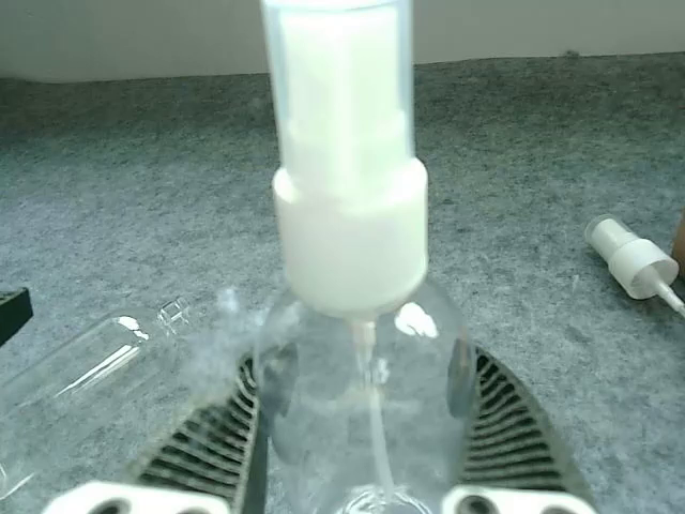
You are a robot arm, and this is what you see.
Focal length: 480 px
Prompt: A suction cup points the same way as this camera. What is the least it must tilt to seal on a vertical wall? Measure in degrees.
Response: roughly 43°

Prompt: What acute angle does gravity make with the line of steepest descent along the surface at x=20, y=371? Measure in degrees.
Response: roughly 90°

